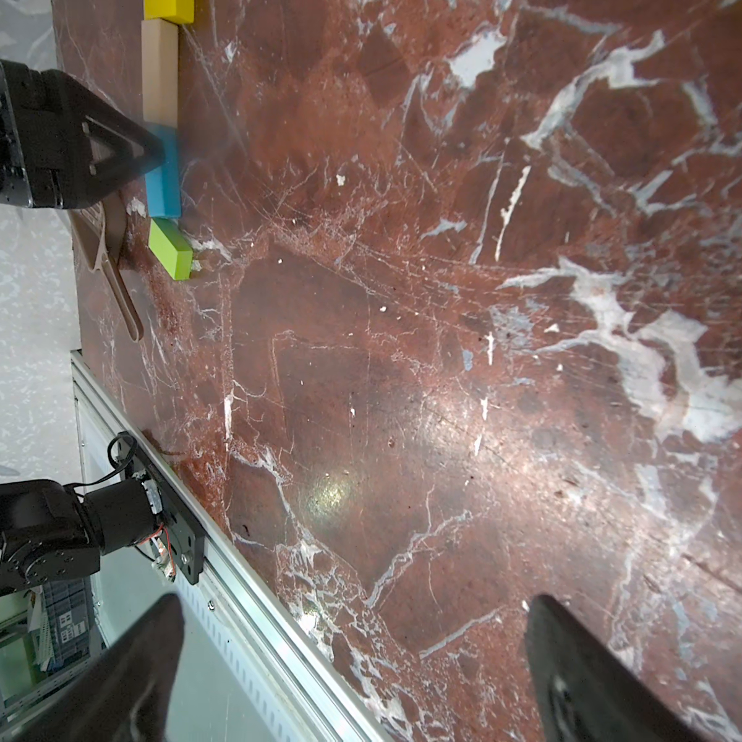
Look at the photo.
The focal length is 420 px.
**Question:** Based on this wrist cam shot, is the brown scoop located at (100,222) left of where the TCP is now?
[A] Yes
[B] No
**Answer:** A

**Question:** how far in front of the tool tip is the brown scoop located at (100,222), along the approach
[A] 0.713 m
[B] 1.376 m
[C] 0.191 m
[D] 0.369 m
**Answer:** D

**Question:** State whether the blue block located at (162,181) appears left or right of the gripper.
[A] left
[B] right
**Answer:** A

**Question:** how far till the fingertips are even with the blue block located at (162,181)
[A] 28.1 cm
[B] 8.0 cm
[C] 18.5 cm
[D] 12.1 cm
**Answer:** A

